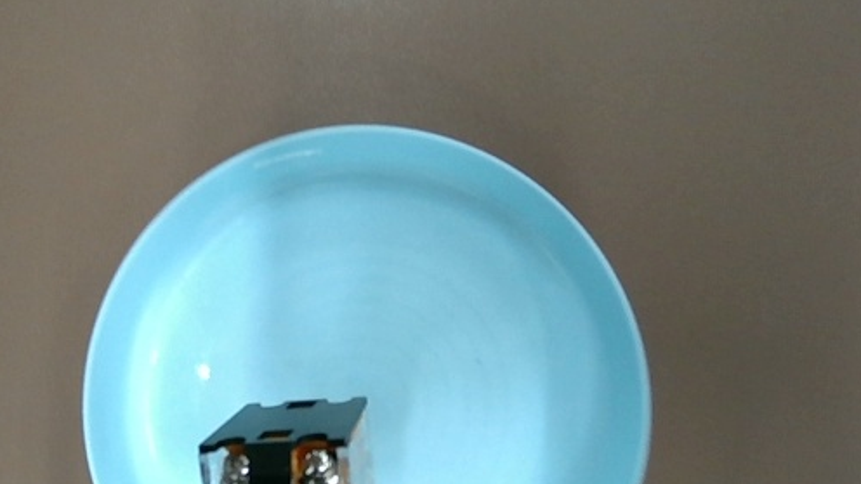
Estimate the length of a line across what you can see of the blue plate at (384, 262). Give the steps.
Actual span ≈ 18.4 cm
Edge pixels: (95, 331), (650, 409)
Apparent span = √((650 − 95)² + (409 − 331)²) = 560 px
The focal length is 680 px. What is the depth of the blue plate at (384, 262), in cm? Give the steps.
Depth = focal length × actual span / apparent span = 680 × 18.4 / 560 = 22.3 cm
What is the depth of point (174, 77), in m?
0.24
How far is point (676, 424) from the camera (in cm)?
23.8
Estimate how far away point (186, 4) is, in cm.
24.5
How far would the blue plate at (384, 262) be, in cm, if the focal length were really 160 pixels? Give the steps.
Depth = focal length × actual span / apparent span = 160 × 18.4 / 560 = 5.3 cm
